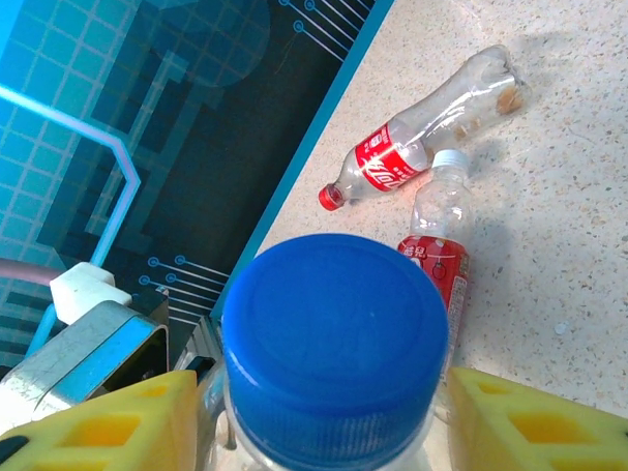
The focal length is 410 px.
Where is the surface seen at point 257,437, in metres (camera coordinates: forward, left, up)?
(0.068, 0.010, -0.034)

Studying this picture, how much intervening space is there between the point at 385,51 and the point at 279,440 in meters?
0.600

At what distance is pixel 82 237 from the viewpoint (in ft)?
2.032

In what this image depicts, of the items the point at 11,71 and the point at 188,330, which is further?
the point at 188,330

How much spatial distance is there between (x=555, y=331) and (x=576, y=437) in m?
0.238

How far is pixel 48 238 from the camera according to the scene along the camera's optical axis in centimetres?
60.0

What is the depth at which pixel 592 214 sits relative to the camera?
0.278m

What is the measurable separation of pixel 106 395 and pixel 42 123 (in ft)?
1.975

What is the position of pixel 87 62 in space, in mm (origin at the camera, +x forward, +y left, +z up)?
(544, 304, 232)

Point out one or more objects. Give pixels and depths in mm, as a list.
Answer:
- white-capped bottle (440, 248): 310 mm
- blue cap (335, 346): 65 mm

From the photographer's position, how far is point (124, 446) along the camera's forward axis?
6.0 cm

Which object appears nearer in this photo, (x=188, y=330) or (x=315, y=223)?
(x=315, y=223)

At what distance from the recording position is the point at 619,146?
0.280 m

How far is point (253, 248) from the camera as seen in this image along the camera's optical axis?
2.323 ft

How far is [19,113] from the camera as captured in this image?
533 millimetres

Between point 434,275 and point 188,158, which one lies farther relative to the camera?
point 188,158

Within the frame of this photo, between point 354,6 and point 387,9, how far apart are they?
0.062m

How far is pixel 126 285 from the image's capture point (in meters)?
0.674
